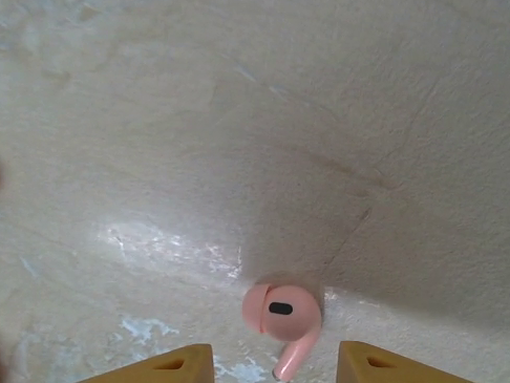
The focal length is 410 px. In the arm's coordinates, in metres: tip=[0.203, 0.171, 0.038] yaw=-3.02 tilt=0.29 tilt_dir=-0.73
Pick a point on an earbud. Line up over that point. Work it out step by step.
Earbud: at (283, 312)
Spot straight below the gripper: (288, 326)
Offset right in the image ≈ -0.002 m
Offset up in the image ≈ 0.003 m
Image right, in the arm's axes = (cos(yaw), sin(yaw)) = (cos(-3.02), sin(-3.02)) = (-0.993, -0.121)
Image up, in the arm's axes = (-sin(yaw), cos(yaw)) = (0.121, -0.993)
Move = offset right × image right + offset up × image up = -0.002 × (-0.993, -0.121) + 0.003 × (0.121, -0.993) = (0.002, -0.003) m
Goal = tip + move = (0.203, 0.171) + (0.002, -0.003) = (0.205, 0.168) m
Length of the move = √(0.002² + (-0.003)²) = 0.004 m
Lined up already (within 0.02 m)? 0.004 < 0.02, so yes
